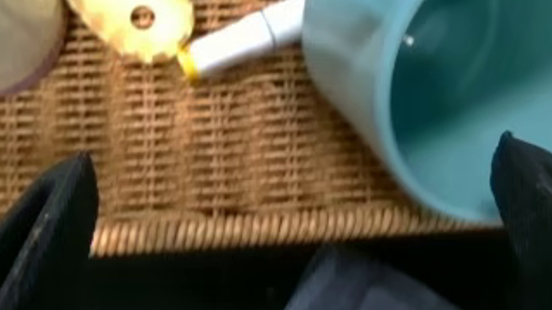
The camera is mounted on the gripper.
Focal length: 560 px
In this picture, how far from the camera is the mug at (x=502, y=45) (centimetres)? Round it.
18 centimetres.
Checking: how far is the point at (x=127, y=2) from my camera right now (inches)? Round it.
8 inches.
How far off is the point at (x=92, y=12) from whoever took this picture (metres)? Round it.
0.21 metres.
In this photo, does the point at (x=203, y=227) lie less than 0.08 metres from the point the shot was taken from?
No.
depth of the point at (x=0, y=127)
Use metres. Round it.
0.22 metres.
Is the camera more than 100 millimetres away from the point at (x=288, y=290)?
Yes.
